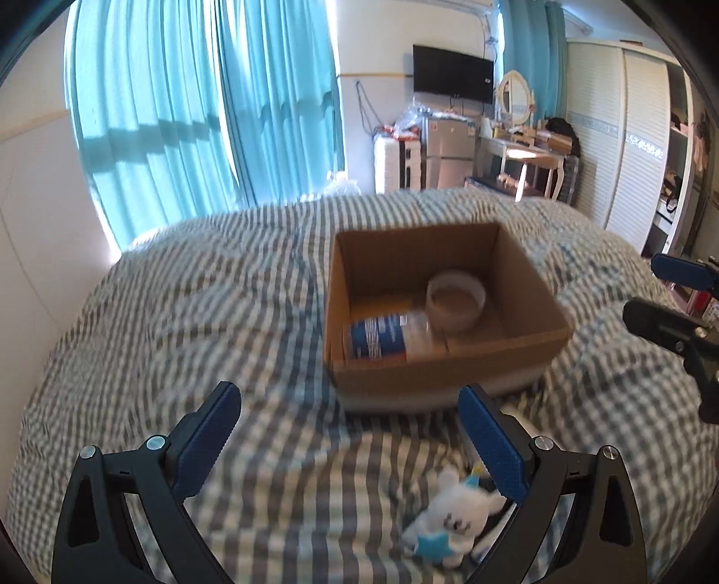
* **range to the white plush toy near (454,521):** 133 mm
* **the bed cover near (202,324) camera distance:** 292 mm
* **depth at the plastic bottle near (387,337):** 265 mm
* **point (127,281) camera distance:** 405 mm
* **distance from camera to the cardboard box near (517,270):** 279 mm
